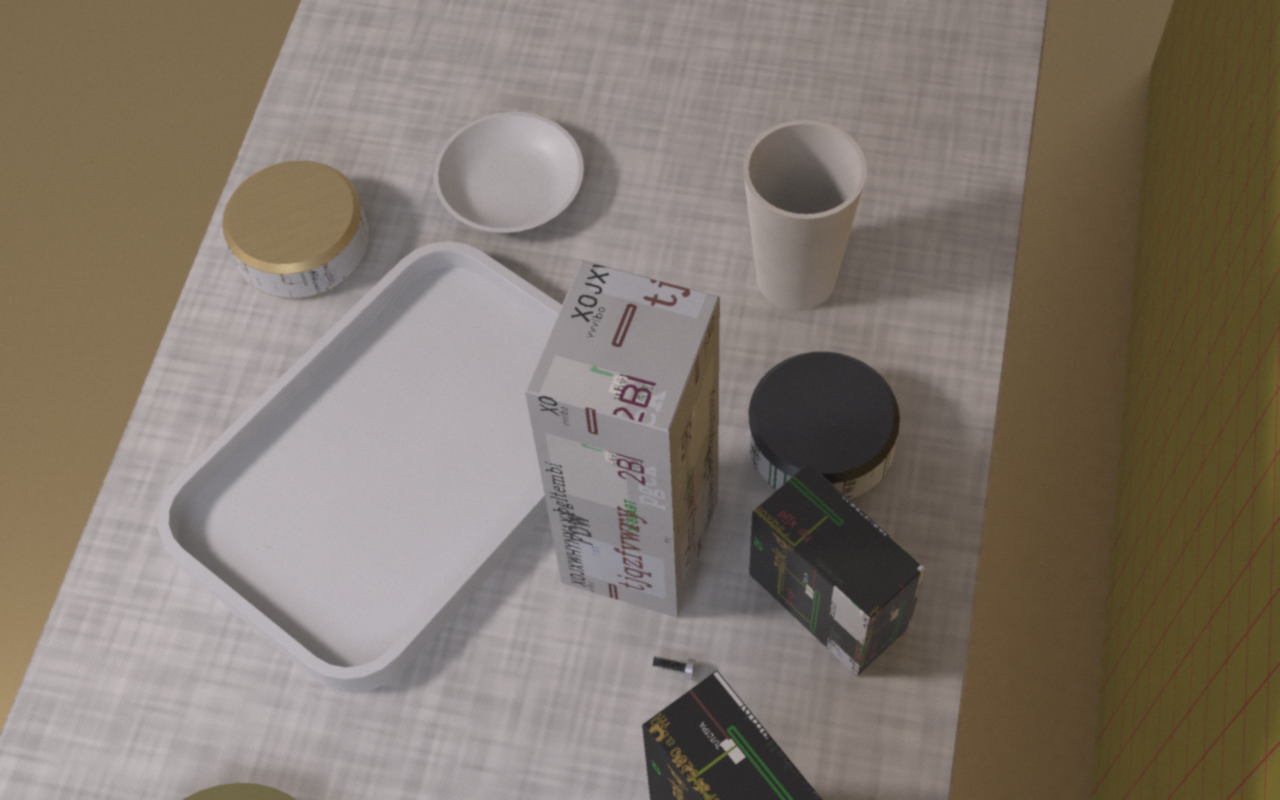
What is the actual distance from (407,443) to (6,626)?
3.018ft

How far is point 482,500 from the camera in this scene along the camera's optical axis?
958mm

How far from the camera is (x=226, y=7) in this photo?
2124 mm

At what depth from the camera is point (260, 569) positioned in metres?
0.94

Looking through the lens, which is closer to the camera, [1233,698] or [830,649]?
[830,649]

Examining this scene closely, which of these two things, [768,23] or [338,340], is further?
[768,23]

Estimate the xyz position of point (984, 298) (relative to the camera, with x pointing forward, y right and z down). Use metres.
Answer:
(1.016, 0.208, -0.061)

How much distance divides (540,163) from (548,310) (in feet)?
0.40

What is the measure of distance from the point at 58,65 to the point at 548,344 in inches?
60.63

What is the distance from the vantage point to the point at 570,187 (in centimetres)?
105.2

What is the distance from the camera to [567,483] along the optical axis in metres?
0.82

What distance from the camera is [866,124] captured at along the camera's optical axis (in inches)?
42.73

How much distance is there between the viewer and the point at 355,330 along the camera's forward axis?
100.9 centimetres

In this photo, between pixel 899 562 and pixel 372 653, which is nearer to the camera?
pixel 899 562

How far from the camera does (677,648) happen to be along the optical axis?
912mm

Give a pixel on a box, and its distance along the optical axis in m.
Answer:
(833, 568), 0.845 m

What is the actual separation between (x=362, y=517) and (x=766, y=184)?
30.2cm

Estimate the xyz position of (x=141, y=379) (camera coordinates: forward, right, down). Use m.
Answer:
(1.855, -0.550, -0.023)
